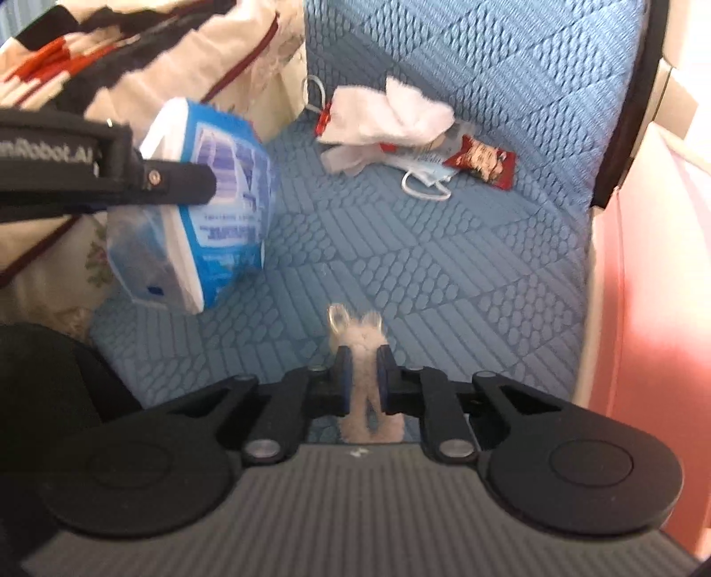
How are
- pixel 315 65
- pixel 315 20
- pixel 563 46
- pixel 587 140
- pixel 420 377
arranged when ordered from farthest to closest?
pixel 315 65, pixel 315 20, pixel 587 140, pixel 563 46, pixel 420 377

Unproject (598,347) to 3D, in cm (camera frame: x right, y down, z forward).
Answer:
(18.3, 5.4, 19.9)

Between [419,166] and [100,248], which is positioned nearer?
[100,248]

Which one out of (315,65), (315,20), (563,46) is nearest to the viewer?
(563,46)

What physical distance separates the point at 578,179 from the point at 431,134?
0.166 m

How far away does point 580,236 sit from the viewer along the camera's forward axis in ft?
0.864

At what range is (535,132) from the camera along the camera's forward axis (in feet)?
0.934

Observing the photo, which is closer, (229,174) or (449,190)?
(229,174)

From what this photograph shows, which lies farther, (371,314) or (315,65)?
(315,65)

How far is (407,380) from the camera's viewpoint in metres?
0.099

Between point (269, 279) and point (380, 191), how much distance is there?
5.35 inches

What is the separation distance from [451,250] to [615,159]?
217mm

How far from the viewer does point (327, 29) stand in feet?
0.983

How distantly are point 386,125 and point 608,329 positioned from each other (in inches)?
10.95

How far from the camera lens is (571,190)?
0.963ft

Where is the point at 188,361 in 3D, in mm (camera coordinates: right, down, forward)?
(-122, 60, 206)

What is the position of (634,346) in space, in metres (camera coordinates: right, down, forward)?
(0.171, 0.043, 0.148)

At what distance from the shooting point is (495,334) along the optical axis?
21.3 cm

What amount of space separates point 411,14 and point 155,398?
413mm

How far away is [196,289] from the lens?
13.9 centimetres

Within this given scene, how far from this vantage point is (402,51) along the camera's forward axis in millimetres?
296

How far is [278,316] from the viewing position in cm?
22.9

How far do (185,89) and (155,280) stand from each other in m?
0.228
